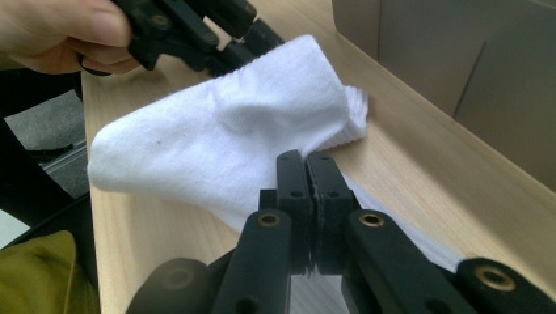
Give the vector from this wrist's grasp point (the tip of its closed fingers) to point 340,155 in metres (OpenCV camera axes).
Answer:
(0.024, -0.007, 0.038)

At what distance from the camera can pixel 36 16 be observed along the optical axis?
0.438 ft

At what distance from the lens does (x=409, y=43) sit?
14.3 centimetres

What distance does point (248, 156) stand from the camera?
0.358 ft

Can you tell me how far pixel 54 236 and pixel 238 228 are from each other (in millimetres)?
228

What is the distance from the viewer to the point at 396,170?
13.9 centimetres

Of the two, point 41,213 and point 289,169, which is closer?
point 289,169

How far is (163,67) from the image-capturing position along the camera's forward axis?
0.231m

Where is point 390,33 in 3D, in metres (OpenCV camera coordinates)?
(0.060, -0.066, 0.152)

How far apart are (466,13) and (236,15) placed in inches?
4.44

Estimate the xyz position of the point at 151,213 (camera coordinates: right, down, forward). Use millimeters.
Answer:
(-69, 31, 155)

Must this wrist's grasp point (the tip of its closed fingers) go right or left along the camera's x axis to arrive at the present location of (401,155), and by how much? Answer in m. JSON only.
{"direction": "right", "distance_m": 0.054}

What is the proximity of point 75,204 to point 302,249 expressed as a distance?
15.22 inches

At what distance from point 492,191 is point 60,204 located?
475 millimetres

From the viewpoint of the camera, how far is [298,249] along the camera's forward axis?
7.7cm

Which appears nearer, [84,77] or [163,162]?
[163,162]

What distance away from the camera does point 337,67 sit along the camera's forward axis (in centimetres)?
18.7

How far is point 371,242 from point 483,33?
3.77 inches

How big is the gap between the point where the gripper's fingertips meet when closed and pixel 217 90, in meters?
0.047

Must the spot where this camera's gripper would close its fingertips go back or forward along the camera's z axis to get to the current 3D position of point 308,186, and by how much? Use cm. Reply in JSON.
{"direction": "back", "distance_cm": 2.6}

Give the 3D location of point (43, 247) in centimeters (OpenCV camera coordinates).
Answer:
(-20.3, 8.0, 24.5)

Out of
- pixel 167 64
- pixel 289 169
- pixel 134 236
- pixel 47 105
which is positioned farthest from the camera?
pixel 47 105

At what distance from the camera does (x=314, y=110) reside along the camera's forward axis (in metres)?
0.103

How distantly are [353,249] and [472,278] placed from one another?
0.023m

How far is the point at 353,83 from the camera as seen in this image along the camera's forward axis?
0.176 m

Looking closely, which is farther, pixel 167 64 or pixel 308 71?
pixel 167 64

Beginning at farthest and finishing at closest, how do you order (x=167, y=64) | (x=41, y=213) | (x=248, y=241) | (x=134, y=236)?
(x=41, y=213)
(x=167, y=64)
(x=134, y=236)
(x=248, y=241)
